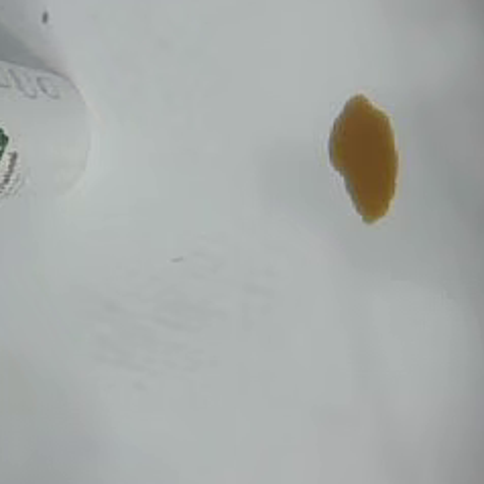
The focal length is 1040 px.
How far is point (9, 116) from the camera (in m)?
0.41
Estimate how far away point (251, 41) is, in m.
0.41
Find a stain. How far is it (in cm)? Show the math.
Pixel: (360, 143)
Opposite edges: (364, 96), (364, 218)
Size in pixels = 218 − 96 = 122 px
Actual size ≈ 4.4 cm
Depth = focal length × actual size ÷ size in pixels = 1040 × 4.4 ÷ 122 = 37.5 cm
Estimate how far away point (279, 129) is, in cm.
40.3
